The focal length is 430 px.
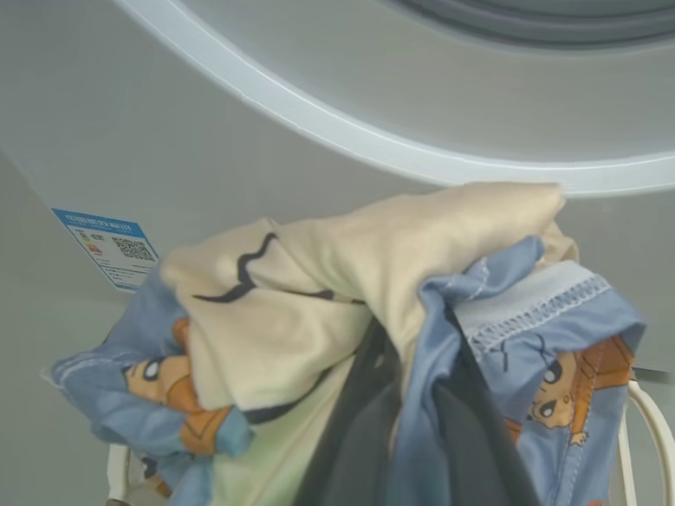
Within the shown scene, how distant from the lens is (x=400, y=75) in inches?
7.99

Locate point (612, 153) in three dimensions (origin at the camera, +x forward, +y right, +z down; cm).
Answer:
(20.7, 14.7, -5.3)

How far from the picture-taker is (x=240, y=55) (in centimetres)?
20.9

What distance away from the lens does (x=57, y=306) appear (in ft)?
1.448

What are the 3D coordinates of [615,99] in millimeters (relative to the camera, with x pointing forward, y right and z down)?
(186, 134, -75)

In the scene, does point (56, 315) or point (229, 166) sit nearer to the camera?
point (229, 166)

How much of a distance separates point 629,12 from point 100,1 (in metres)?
0.220

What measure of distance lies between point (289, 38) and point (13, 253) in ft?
1.338

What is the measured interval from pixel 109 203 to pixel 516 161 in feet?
0.868

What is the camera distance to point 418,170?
0.228 meters

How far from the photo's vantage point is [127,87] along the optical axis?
22.1cm

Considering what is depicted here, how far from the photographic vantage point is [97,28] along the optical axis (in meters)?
0.197

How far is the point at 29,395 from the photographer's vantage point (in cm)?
39.7

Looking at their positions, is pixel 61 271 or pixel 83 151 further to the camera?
pixel 61 271

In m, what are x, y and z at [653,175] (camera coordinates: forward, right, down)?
(0.199, 0.165, -0.040)

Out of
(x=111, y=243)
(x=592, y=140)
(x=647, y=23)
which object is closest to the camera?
(x=647, y=23)

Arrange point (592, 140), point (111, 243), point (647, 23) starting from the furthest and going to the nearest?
1. point (111, 243)
2. point (592, 140)
3. point (647, 23)

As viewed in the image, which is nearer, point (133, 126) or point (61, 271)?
point (133, 126)

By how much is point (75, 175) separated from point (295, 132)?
0.516 feet

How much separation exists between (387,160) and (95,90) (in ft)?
0.494

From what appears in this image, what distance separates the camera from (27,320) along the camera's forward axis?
43.2cm

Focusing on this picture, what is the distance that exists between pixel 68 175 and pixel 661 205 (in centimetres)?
35.6

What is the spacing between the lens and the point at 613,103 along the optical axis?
18.8cm
